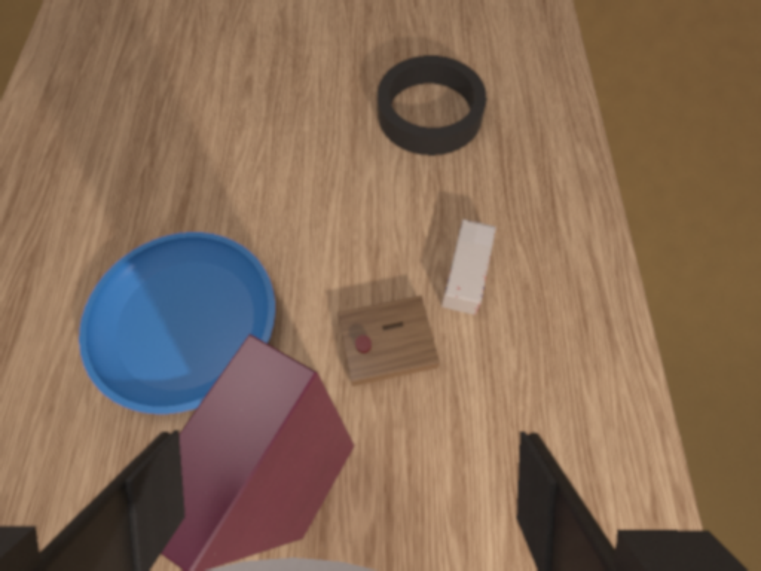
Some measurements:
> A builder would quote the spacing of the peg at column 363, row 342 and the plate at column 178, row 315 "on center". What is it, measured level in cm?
13.8
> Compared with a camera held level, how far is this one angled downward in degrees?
65
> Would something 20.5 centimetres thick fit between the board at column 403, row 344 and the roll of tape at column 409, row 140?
no
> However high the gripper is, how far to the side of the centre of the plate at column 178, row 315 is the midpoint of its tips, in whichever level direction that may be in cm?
18.8
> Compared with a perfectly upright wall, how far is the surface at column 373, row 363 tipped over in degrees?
90
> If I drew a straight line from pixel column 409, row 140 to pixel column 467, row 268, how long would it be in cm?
13.6
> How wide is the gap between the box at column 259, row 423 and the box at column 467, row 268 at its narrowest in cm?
12.1
